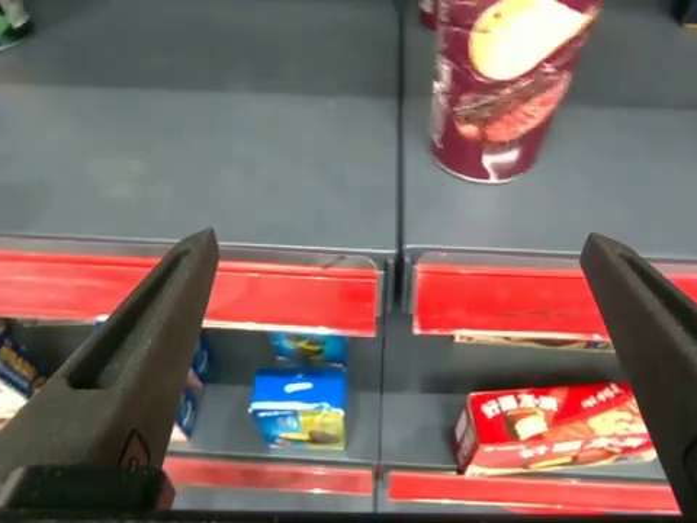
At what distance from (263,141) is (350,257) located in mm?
112

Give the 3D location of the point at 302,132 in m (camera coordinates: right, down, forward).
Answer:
(-0.031, -0.085, 0.317)

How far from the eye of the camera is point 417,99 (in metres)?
0.336

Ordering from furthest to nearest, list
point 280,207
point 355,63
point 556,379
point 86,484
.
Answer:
1. point 556,379
2. point 355,63
3. point 280,207
4. point 86,484

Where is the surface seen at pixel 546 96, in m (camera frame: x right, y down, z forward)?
(0.102, -0.085, 0.239)

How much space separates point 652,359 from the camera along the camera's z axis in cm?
9.1

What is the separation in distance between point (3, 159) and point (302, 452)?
0.452 m

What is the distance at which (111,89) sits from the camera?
355mm

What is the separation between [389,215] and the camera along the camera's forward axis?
0.887 ft

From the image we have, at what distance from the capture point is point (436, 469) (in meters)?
0.592

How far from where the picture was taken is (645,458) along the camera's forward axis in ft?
1.845

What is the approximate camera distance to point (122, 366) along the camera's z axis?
84 mm

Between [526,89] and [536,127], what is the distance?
1.10 inches

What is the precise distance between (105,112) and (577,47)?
30.2 cm

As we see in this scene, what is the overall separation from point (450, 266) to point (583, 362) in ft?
1.710

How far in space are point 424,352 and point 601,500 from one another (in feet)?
0.947

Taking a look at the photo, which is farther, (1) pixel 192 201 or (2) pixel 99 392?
(1) pixel 192 201

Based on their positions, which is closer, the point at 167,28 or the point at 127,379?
the point at 127,379

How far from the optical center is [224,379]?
66.6 cm

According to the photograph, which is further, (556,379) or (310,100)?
(556,379)

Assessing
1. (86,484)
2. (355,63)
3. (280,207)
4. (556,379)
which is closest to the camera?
(86,484)

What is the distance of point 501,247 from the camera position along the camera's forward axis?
252mm

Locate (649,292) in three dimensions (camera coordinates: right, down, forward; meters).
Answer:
(0.063, 0.007, 0.096)
